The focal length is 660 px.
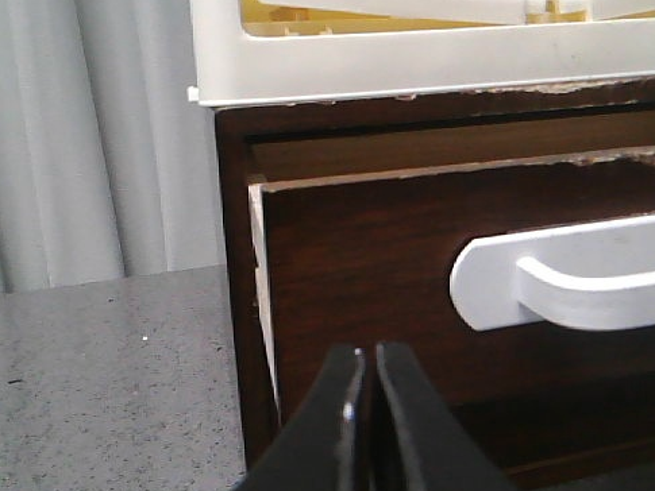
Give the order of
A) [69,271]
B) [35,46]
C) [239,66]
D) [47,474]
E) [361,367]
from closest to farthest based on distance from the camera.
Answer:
[361,367] → [239,66] → [47,474] → [35,46] → [69,271]

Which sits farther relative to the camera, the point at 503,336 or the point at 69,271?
the point at 69,271

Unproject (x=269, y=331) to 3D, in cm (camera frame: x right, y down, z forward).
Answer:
(-1.8, 2.6, 20.9)

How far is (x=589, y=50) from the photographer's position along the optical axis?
30.8cm

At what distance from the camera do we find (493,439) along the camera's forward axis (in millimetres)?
344

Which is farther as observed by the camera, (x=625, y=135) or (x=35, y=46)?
(x=35, y=46)

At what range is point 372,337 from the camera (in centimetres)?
20.9

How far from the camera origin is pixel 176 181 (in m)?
0.81

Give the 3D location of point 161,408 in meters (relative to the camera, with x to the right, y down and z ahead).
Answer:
(-0.118, 0.116, 0.496)

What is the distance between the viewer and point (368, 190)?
0.20m

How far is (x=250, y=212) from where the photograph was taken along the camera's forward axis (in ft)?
0.95

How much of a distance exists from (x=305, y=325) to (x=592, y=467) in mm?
232

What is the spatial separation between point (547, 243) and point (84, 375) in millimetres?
457

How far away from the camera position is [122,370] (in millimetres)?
564

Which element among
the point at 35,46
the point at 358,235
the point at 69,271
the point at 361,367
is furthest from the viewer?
the point at 69,271

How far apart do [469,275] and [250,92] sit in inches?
5.26

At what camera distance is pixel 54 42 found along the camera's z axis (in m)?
0.75

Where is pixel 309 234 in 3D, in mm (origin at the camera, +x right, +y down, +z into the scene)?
(-5, -3, 198)

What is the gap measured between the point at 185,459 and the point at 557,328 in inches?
11.18

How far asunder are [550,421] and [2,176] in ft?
2.22

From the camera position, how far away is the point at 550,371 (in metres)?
0.22

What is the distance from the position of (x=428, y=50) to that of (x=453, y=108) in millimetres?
29
